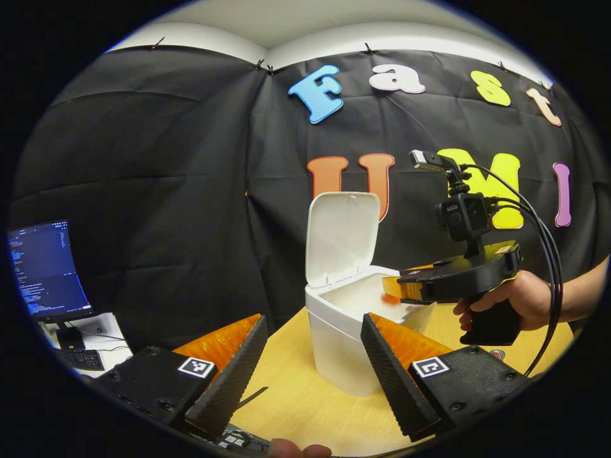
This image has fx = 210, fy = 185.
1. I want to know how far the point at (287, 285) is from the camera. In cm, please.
81.9 centimetres
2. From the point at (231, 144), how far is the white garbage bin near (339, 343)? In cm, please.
83.1 centimetres
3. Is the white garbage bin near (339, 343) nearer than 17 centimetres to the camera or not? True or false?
false
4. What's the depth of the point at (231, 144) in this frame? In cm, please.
72.6 centimetres
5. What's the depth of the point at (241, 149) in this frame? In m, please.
0.760 metres
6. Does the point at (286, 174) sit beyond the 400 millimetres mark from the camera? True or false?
true
